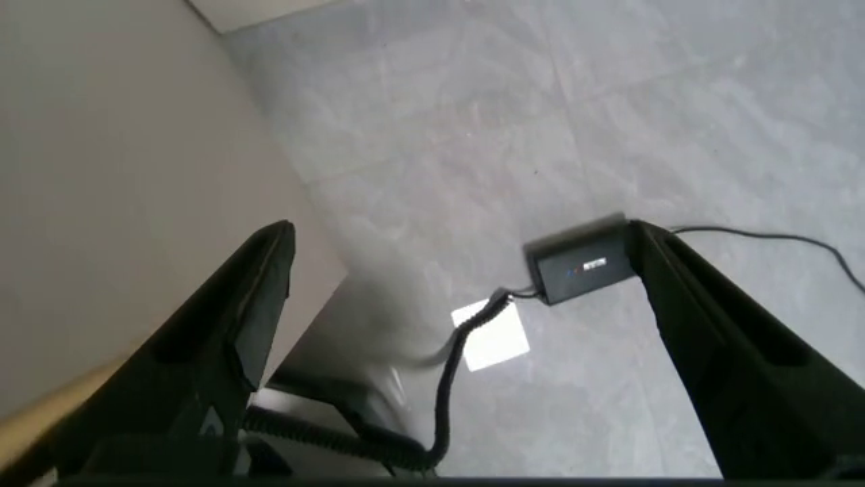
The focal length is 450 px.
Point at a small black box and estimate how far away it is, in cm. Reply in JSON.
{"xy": [577, 259], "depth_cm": 80.2}
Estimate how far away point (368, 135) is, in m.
0.776
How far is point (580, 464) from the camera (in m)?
0.902
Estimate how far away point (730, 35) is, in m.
0.834
